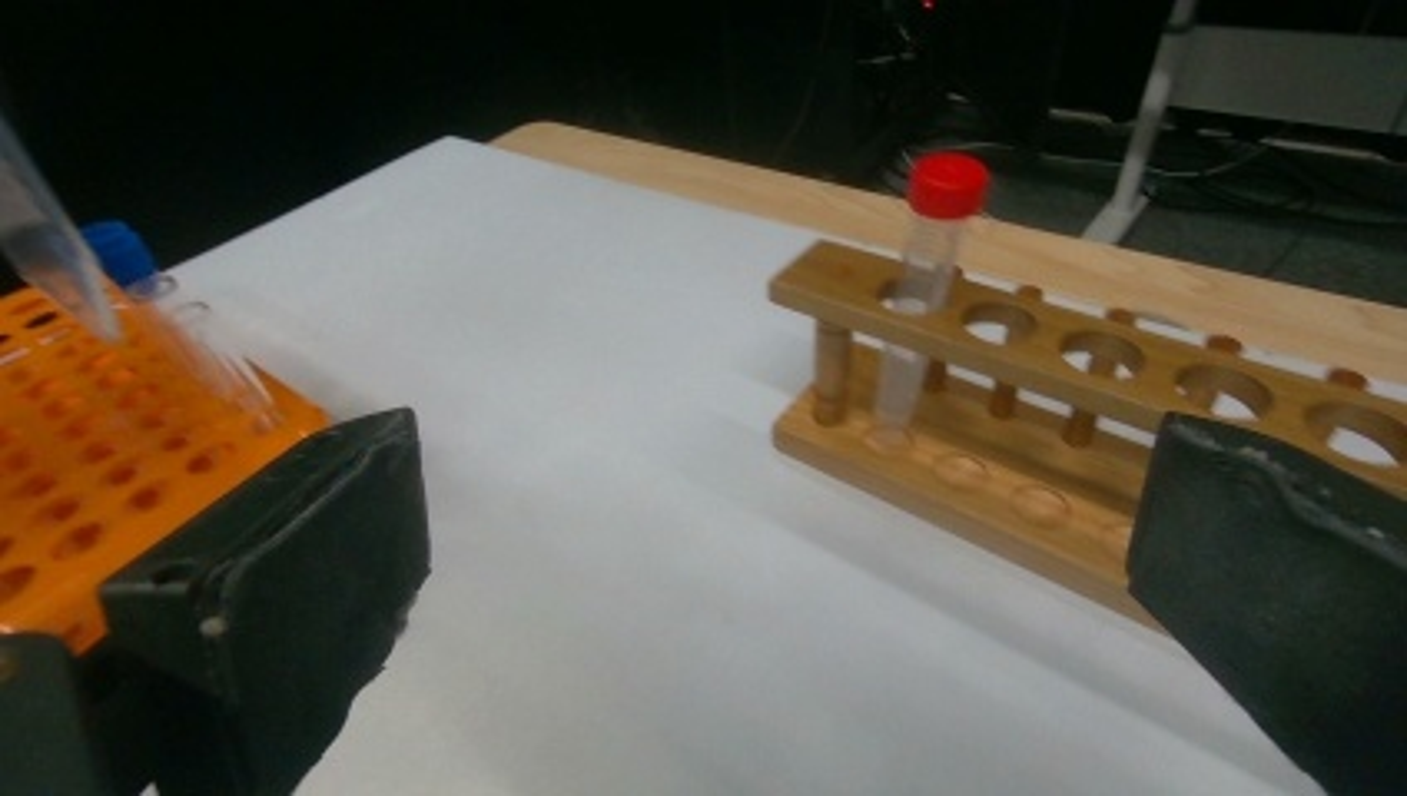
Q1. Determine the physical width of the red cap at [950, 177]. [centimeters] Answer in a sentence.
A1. The width of the red cap at [950, 177] is 1.9 centimetres.

